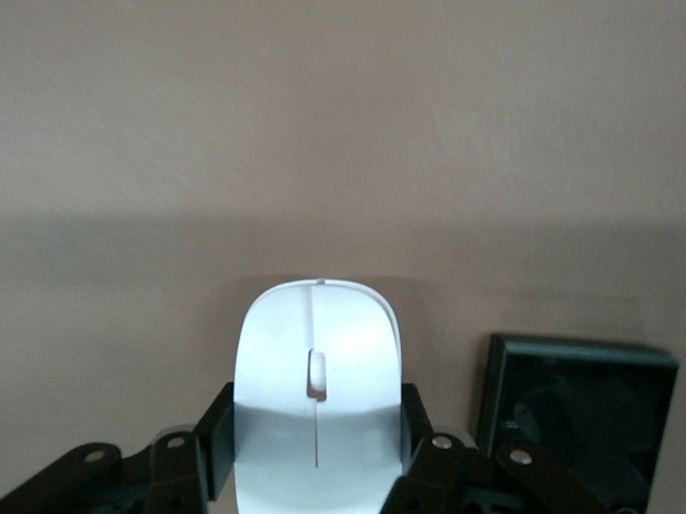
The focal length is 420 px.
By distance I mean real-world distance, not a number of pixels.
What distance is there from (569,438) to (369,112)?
156 millimetres

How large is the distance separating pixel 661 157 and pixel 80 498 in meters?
0.23

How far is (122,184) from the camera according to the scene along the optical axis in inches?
6.77

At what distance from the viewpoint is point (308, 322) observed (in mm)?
144

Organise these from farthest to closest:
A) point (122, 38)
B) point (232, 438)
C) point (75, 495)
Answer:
point (122, 38)
point (232, 438)
point (75, 495)

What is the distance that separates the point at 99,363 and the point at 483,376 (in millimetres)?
170

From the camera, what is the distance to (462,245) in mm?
174

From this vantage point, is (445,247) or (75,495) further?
(445,247)

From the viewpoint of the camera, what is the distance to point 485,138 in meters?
0.17

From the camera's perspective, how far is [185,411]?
185mm

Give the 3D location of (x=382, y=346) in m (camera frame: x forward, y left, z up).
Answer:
(0.143, -0.012, -0.029)

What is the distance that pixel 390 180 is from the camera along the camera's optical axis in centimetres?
17.0

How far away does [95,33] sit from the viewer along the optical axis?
0.16 meters

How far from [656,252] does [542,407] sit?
81mm

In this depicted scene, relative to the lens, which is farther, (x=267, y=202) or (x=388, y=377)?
(x=267, y=202)

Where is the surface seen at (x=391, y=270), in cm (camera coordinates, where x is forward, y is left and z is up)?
(17.5, -1.9, -0.4)

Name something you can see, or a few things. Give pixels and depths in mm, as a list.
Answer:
- white mouse (318, 354): 143 mm

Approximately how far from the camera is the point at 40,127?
0.17 meters
